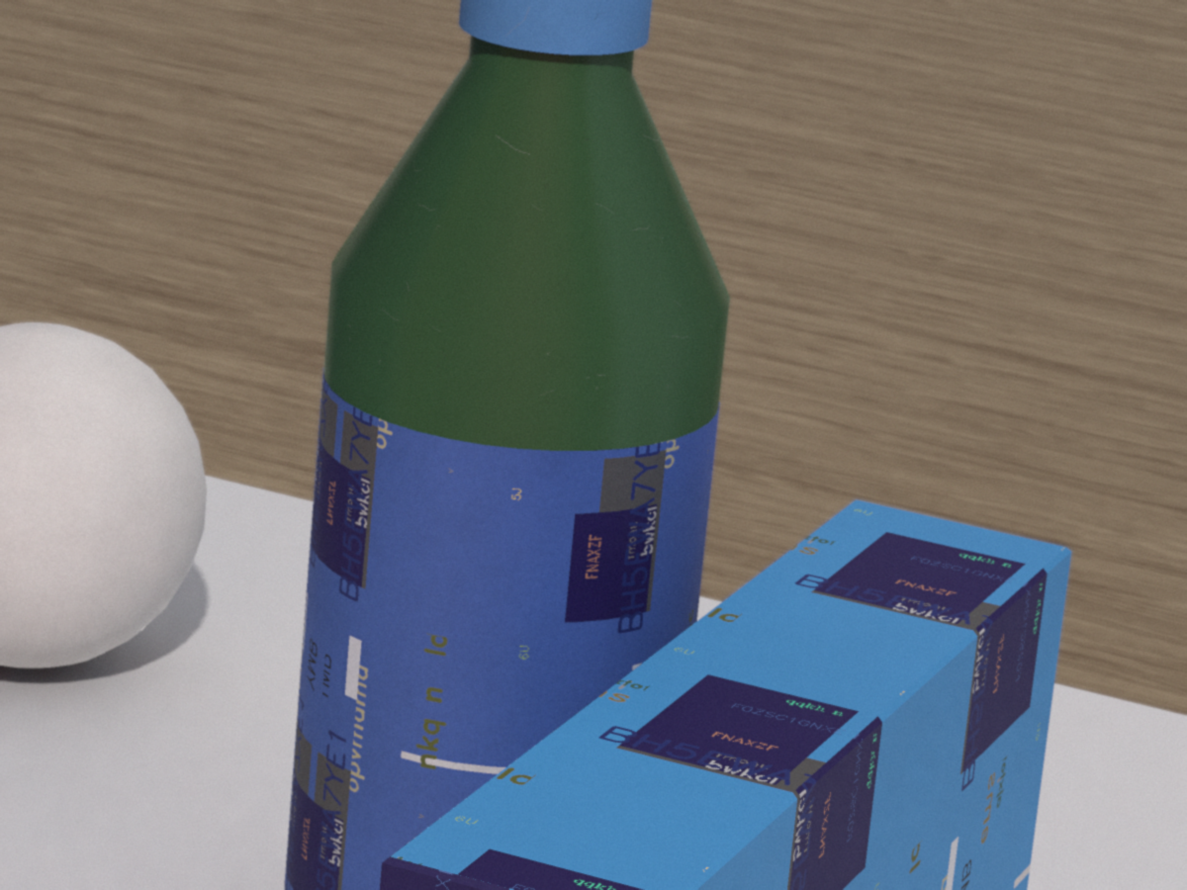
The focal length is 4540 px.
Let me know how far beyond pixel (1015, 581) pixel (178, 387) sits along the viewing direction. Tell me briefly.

By about 2.88 metres.

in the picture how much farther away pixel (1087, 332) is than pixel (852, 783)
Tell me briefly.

Looks like 3.31 metres.

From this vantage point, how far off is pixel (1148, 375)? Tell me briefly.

3.86 metres or so.

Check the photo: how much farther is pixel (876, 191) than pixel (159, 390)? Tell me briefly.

Around 3.47 metres deeper.

